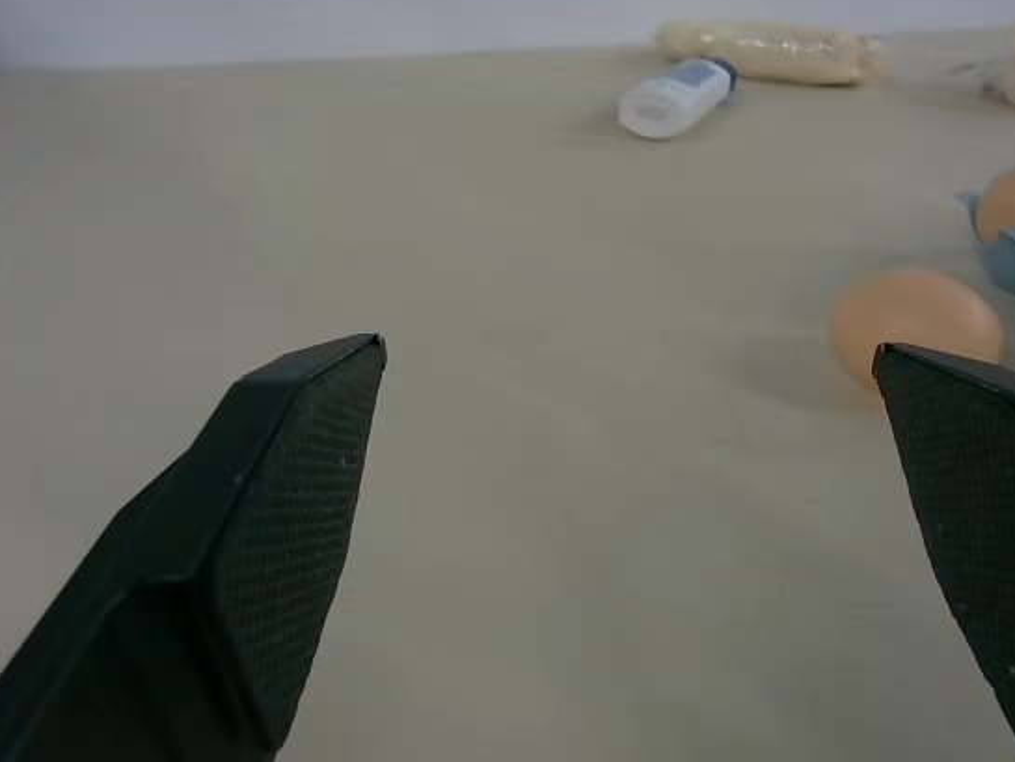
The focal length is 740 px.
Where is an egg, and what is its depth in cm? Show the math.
Location: (919, 306)
Opposite edges: (830, 342), (990, 305)
Size in the image = √((990 - 830)² + (342 - 305)²) = 164 px
Real size ≈ 4.8 cm
Depth = focal length × real size / size in the image = 740 × 4.8 / 164 = 21.7 cm
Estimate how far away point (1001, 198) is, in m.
0.29
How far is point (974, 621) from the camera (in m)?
0.08
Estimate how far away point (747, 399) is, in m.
0.23
